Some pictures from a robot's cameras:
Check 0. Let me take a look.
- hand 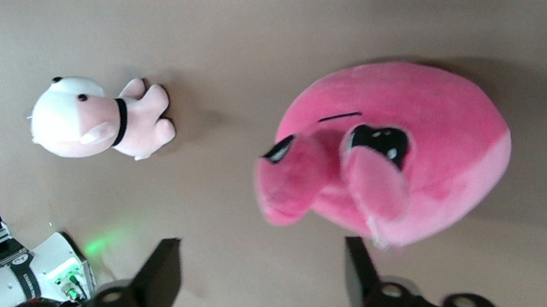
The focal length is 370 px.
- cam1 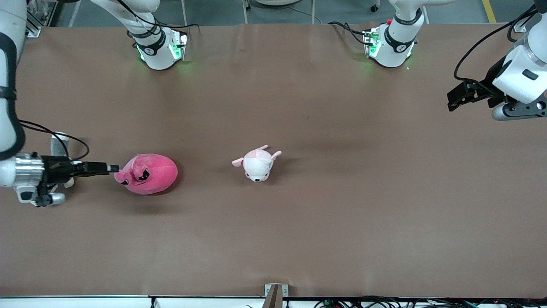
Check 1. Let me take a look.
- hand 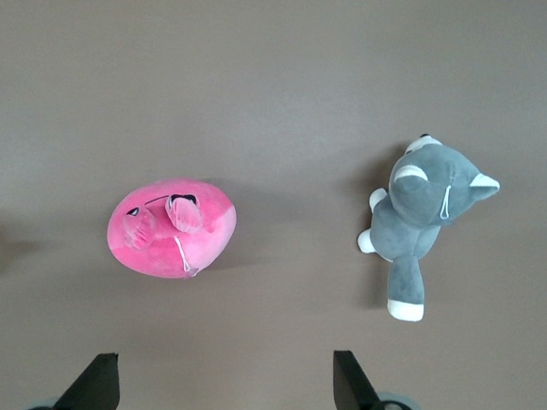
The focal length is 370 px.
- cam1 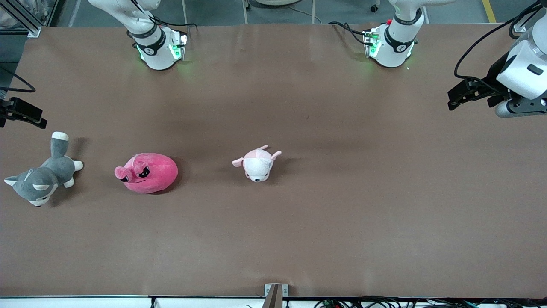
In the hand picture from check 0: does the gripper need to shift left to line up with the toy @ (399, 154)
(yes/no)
No
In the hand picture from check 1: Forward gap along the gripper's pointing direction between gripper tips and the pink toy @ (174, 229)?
I'd say 31.0 centimeters.
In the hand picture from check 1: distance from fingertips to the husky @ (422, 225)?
Roughly 43.9 centimeters.
